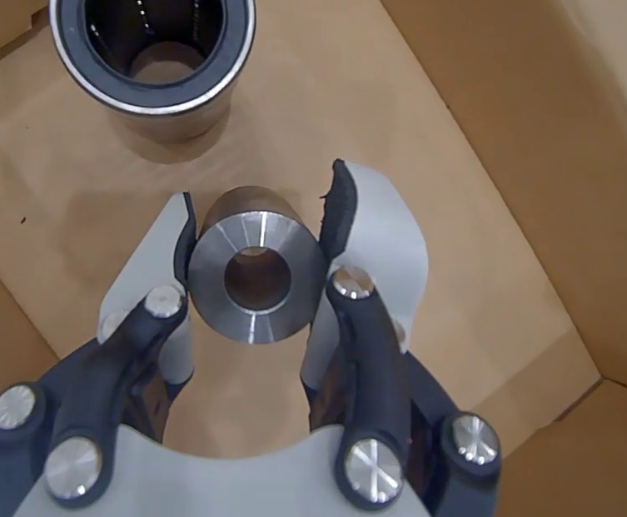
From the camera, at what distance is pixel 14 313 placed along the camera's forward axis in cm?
14.3

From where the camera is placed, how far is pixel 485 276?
7.57 inches

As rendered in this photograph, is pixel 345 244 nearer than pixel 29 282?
Yes

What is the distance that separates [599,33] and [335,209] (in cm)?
8.8

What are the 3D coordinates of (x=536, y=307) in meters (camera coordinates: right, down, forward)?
(0.101, 0.022, 0.201)

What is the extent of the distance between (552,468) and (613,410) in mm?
39

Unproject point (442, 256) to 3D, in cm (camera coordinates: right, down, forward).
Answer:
(5.6, -0.1, 18.6)

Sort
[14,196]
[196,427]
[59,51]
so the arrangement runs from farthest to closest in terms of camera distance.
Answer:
[196,427]
[14,196]
[59,51]

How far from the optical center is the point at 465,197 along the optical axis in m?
0.182

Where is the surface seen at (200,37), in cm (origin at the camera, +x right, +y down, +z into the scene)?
(-3.9, -7.7, 12.6)

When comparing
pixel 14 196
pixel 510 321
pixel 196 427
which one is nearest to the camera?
pixel 14 196

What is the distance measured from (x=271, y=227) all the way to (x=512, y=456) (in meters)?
0.182

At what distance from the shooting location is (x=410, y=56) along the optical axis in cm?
16.3

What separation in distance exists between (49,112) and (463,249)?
0.185 metres

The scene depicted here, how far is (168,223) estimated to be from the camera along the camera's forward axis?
10.6cm

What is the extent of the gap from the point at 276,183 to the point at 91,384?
0.112 meters

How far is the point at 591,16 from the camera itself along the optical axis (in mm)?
107

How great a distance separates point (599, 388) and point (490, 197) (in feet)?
0.363

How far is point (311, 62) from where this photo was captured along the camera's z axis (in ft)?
0.512

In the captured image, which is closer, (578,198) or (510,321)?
(578,198)

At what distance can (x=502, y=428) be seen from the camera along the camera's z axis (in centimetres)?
21.1

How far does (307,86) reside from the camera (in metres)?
0.158

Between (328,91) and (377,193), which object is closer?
(377,193)
